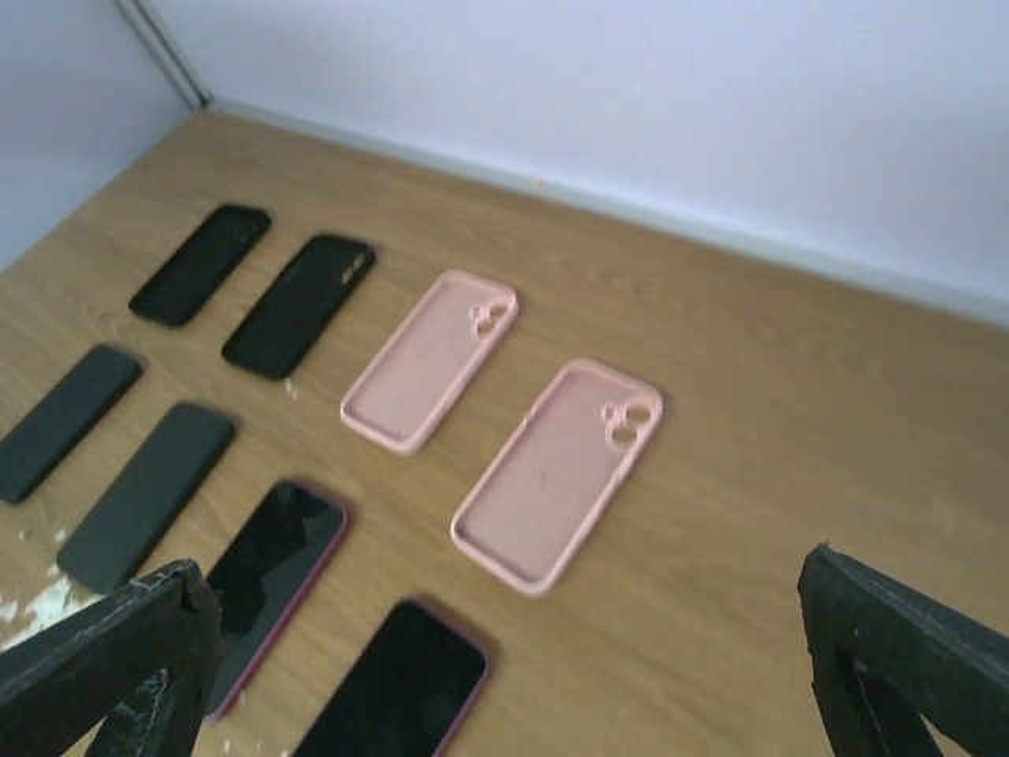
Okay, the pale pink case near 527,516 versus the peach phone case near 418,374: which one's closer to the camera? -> pale pink case
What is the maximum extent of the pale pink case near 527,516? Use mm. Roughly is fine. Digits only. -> 157
